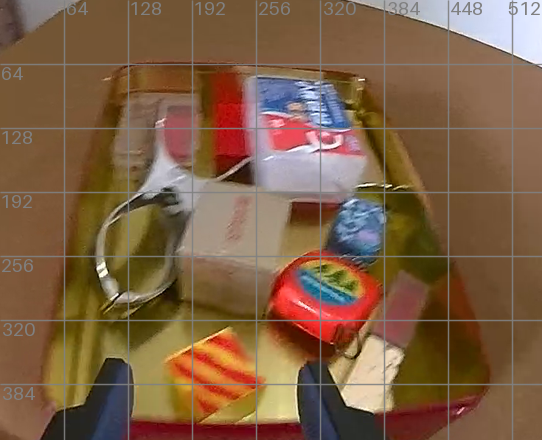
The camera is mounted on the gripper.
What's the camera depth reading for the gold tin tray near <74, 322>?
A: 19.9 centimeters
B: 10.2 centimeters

A: 19.9 centimeters

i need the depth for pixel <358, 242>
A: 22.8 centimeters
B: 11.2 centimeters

A: 22.8 centimeters

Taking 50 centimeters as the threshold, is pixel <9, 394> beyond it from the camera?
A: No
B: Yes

A: No

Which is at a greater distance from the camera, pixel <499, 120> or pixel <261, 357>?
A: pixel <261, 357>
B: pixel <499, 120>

B: pixel <499, 120>

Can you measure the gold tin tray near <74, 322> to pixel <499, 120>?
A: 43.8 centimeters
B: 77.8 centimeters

A: 43.8 centimeters

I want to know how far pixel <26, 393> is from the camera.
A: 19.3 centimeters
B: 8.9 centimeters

A: 19.3 centimeters

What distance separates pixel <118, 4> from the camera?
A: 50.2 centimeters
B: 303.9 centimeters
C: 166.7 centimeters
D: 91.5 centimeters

A: 50.2 centimeters

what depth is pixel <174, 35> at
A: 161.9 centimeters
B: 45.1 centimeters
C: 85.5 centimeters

B: 45.1 centimeters

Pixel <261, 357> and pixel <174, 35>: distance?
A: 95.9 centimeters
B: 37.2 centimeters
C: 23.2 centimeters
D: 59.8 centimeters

B: 37.2 centimeters

